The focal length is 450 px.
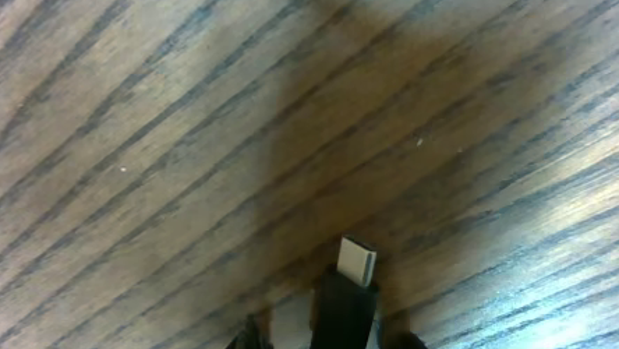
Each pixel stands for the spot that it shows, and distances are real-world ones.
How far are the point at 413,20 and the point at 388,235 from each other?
0.04 m

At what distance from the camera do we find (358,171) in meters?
0.09

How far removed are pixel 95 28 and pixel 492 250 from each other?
8.5 centimetres

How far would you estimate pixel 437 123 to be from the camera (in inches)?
3.17

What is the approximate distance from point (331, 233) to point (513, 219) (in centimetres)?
3.5

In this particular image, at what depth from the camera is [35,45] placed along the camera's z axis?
87 millimetres

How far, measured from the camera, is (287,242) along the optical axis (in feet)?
0.30

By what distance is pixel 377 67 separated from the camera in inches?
3.13

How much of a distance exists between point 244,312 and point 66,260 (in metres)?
0.04

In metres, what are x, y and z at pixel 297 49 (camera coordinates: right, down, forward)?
(-0.002, -0.022, 0.081)

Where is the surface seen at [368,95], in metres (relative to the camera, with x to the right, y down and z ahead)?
(0.011, -0.014, 0.081)

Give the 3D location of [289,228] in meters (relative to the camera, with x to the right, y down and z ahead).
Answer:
(-0.004, 0.011, 0.090)

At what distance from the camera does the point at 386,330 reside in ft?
0.31

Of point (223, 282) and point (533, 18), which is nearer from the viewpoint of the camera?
point (533, 18)

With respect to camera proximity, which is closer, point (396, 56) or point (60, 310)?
point (396, 56)

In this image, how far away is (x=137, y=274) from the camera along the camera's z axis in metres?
0.10

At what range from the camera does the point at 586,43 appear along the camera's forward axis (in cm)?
7.3

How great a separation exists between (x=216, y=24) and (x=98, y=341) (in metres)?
0.07

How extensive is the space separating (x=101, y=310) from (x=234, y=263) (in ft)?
0.11

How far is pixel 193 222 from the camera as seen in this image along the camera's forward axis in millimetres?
93
